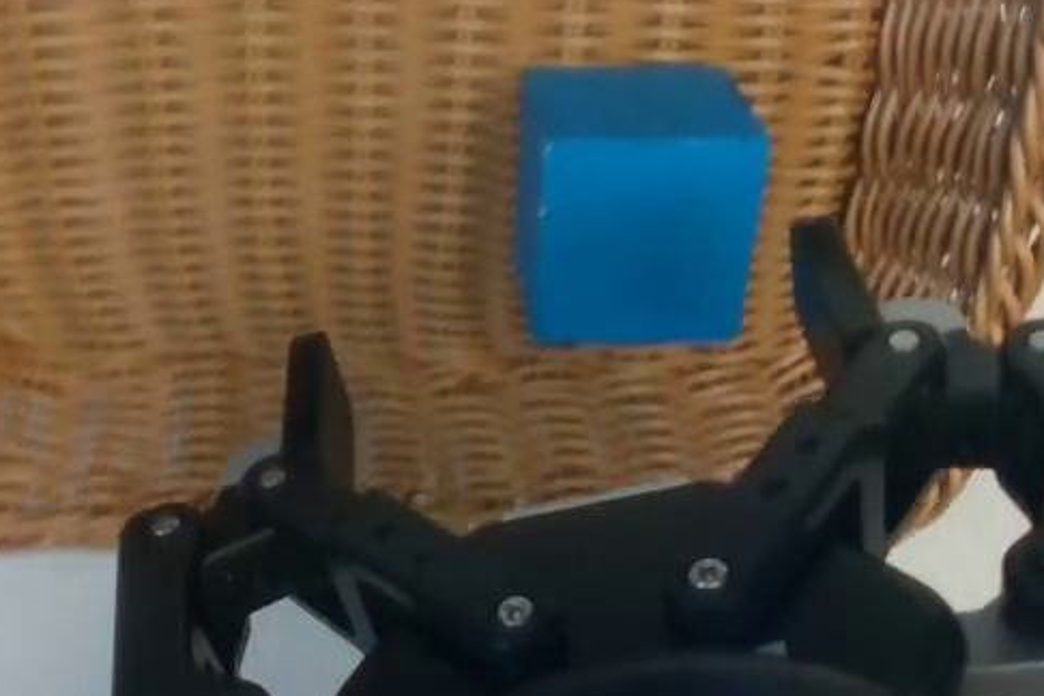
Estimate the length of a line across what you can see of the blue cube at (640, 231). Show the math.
Actual size ~ 6.9 cm
Endpoints: (638, 344), (645, 65)
Apparent size = sqrt((645 - 638)**2 + (344 - 65)**2) = 279 px
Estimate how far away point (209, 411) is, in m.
0.362
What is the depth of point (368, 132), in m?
0.331
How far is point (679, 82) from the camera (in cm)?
31.1
